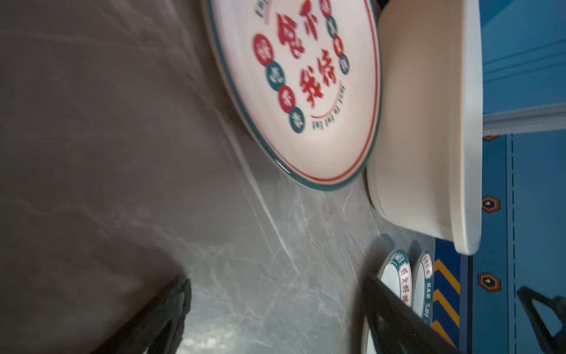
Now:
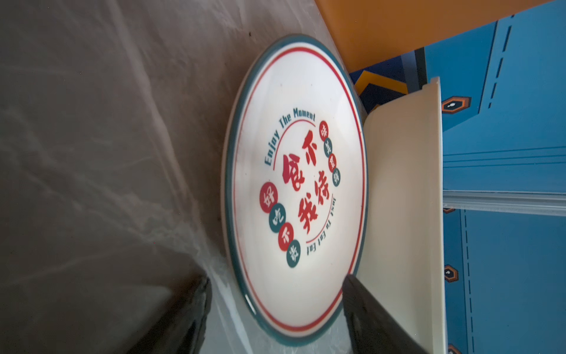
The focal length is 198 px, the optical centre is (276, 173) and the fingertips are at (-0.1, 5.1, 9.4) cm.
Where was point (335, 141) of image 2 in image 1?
[341, 25]
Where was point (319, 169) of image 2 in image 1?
[321, 47]
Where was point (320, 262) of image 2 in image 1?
[329, 142]
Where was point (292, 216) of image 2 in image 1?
[293, 83]
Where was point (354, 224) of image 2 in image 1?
[366, 114]
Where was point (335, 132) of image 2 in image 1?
[340, 15]
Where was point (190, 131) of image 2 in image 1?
out of view
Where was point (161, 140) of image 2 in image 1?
out of view
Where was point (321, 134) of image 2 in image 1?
[322, 8]
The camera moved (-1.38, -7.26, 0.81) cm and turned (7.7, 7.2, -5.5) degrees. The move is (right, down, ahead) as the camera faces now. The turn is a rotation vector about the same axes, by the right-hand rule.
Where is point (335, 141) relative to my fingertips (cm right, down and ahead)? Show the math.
Same point in image 1: (341, 25)
Lens distortion: small, but non-square pixels can throw off triangulation
Depth: about 20.6 cm
Right of the camera: about 6.2 cm
Down from the camera: about -3.1 cm
From the fingertips = (right, down, depth) - fingertips = (6.2, -3.1, 20.6) - (-0.1, 5.1, 9.4) = (6.3, -8.2, 11.2) cm
Is that point where the fingertips would close? no
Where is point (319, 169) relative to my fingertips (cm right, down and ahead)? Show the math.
Same point in image 1: (321, 47)
Lens distortion: small, but non-square pixels can throw off triangulation
Depth: about 18.1 cm
Right of the camera = (x - centre x) * depth / focal length = (319 - 276) * 18.1 / 198 = 3.9 cm
Down from the camera = (y - centre y) * depth / focal length = (169 - 173) * 18.1 / 198 = -0.4 cm
From the fingertips = (right, down, depth) - fingertips = (3.9, -0.4, 18.1) - (-0.1, 5.1, 9.4) = (4.0, -5.5, 8.7) cm
Is that point where the fingertips would close? no
